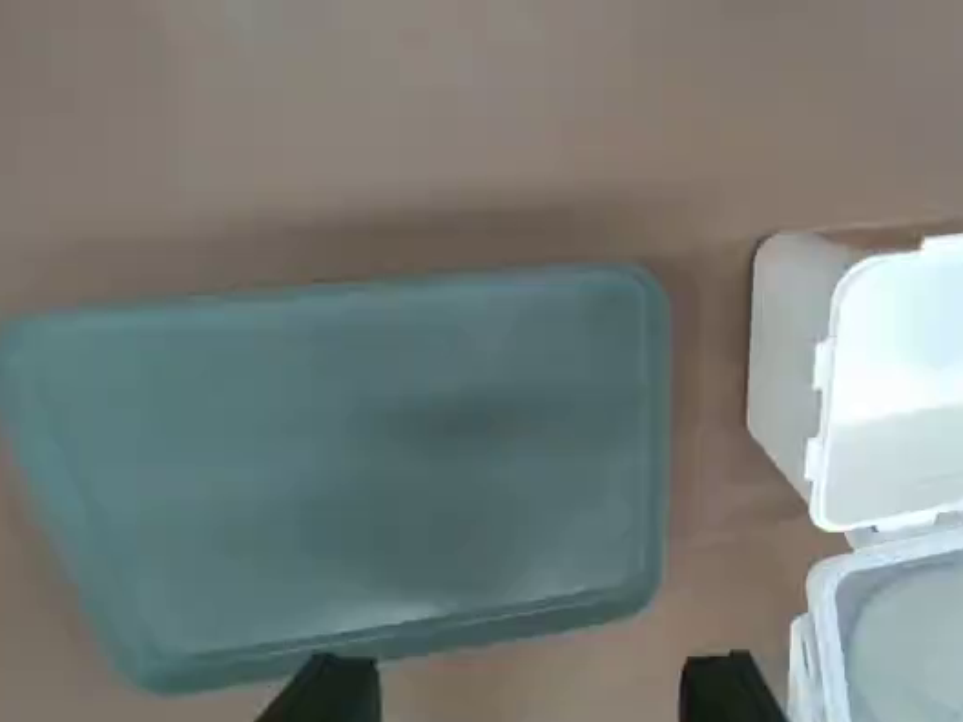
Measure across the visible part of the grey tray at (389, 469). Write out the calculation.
Physical size ≈ 36.0 cm
Edge pixels: (36, 511), (667, 440)
Apparent size = sqrt((667 - 36)^2 + (511 - 440)^2) = 635 px
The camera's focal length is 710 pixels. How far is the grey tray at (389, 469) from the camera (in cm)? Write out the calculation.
Distance = focal length * physical size / apparent size = 710 * 36.0 / 635 = 40.3 cm
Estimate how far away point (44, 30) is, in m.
0.30
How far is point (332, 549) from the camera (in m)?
0.43
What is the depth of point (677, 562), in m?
0.50
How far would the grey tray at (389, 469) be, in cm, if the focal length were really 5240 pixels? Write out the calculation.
Distance = focal length * physical size / apparent size = 5240 * 36.0 / 635 = 297.1 cm
